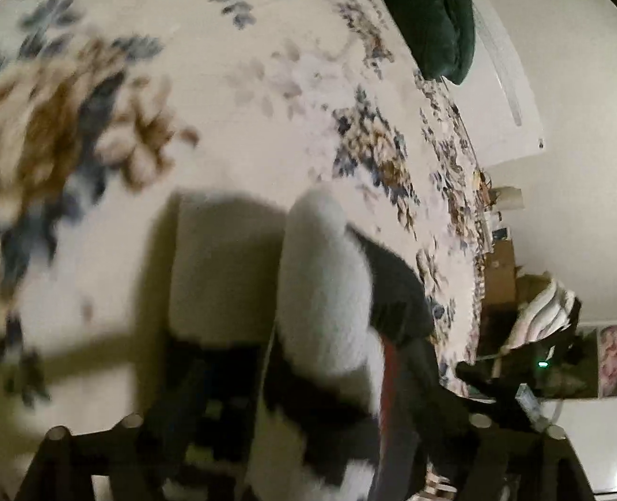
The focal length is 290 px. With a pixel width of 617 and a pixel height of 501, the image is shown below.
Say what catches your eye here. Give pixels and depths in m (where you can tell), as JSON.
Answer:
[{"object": "sock", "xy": [321, 303]}, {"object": "blanket", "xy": [231, 118], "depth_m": 0.189}]

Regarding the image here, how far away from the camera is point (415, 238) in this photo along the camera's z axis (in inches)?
15.86

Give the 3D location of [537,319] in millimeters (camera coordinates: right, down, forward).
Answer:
(1446, 382, 1389)

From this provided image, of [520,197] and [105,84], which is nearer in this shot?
[105,84]

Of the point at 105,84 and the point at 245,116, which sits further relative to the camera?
the point at 245,116

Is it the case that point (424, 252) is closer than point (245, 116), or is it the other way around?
point (245, 116)

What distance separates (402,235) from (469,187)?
0.70m

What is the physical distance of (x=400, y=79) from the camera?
1.672ft

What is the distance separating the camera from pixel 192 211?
15.2cm

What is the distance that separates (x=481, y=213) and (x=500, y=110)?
0.71 m

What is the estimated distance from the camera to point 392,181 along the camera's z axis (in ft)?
1.22

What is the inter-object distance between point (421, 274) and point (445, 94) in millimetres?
982

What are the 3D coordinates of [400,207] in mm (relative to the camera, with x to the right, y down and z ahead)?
(122, -59, 375)

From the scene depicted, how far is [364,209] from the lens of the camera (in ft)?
0.99

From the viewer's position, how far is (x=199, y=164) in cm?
16.8

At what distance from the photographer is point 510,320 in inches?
64.39

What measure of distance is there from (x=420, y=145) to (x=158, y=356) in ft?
1.77

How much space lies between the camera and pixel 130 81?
0.436ft
